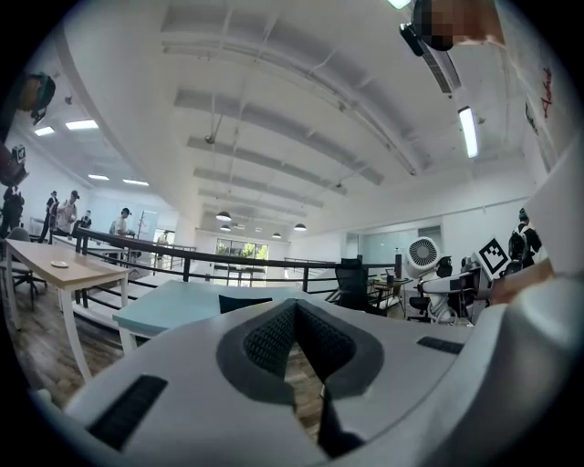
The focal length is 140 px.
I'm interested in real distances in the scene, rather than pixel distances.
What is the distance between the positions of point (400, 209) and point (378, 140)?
2436mm

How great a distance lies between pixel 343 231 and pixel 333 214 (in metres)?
0.964

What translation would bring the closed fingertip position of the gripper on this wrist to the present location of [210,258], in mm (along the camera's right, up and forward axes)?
(-869, -219, 1168)

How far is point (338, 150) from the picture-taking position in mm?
3108

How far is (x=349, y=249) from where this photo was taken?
572.9cm

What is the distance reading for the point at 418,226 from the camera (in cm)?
434.1

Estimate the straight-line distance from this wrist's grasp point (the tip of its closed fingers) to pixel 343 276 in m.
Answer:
2.082

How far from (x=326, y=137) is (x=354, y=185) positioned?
243.5cm

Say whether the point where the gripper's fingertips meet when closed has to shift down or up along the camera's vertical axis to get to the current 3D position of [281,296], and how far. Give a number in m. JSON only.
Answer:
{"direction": "down", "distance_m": 0.479}

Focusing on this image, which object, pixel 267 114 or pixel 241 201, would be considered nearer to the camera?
pixel 267 114

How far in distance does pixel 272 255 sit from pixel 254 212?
233.3cm

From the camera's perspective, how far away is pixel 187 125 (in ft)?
7.468

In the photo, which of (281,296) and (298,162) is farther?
(298,162)

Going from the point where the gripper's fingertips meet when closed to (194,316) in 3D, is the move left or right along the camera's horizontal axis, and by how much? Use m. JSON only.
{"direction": "left", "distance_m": 0.460}

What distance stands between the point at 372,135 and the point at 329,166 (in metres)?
1.779

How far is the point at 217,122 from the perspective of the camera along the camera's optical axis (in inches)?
92.15

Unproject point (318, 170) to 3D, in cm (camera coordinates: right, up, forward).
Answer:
(77.0, 195.6, 410.0)

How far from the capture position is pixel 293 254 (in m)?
7.099

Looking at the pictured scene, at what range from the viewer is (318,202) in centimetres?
630.8

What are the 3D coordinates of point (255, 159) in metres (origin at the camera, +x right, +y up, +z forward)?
(-1.137, 2.115, 3.649)

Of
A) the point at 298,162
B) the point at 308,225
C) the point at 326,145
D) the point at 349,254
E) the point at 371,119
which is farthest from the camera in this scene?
the point at 308,225

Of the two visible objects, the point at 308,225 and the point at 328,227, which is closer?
the point at 328,227

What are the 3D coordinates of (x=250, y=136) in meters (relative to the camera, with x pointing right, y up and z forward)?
(-1.075, 2.352, 2.910)

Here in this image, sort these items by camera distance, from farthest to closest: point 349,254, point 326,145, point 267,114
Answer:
point 349,254 → point 326,145 → point 267,114

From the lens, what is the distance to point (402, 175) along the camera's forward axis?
3.438m

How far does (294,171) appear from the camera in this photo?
13.818 feet

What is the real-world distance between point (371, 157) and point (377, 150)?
0.877 ft
